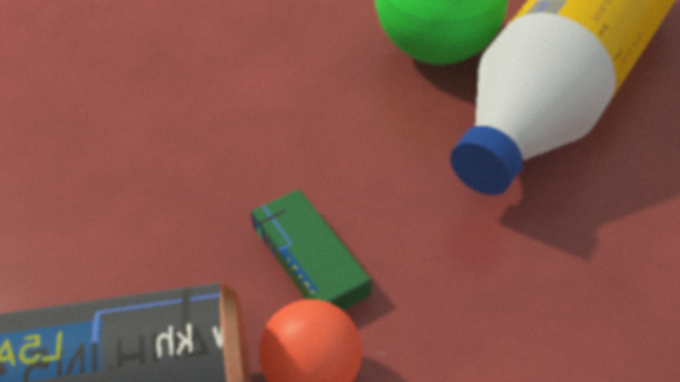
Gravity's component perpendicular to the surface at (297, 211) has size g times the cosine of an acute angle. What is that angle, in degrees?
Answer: 0 deg
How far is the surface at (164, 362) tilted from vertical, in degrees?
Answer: 71 deg
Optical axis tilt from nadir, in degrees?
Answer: 41 deg
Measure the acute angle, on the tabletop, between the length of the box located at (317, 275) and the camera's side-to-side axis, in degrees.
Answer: 58 deg
